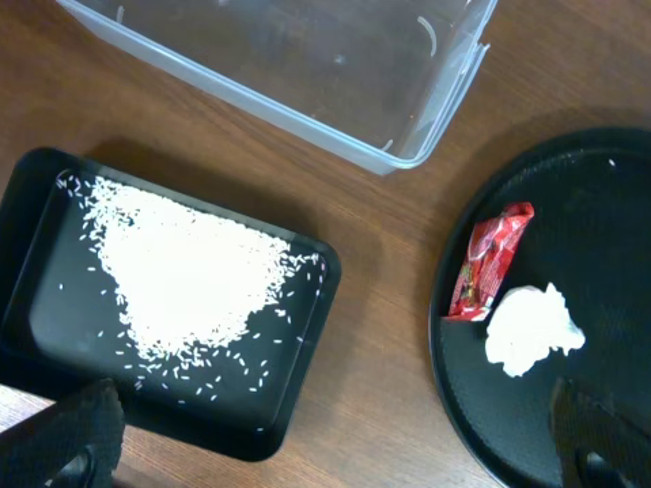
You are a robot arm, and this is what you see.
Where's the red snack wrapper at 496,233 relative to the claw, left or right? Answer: right
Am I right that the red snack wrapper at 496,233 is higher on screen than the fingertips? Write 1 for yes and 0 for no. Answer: 1
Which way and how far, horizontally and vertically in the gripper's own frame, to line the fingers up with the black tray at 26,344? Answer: left 266mm, down 167mm
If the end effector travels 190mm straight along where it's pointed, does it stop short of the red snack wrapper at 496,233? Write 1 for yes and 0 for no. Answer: 1
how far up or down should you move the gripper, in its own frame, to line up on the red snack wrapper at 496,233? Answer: down 81mm
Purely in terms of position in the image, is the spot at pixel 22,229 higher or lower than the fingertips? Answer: higher
